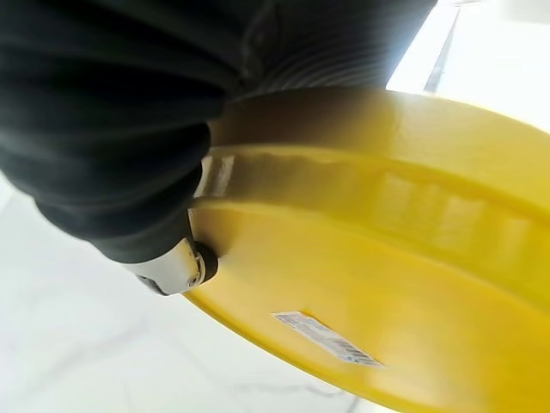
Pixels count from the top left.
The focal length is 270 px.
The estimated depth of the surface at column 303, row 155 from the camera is 7.2 centimeters.
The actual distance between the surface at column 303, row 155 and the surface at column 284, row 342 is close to 19.2 centimeters.
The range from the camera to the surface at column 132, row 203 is 6.3 centimeters.
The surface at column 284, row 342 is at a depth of 22.4 centimeters.
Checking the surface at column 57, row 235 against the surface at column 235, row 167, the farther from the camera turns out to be the surface at column 57, row 235.
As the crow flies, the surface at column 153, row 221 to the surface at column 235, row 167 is 2.9 centimeters.
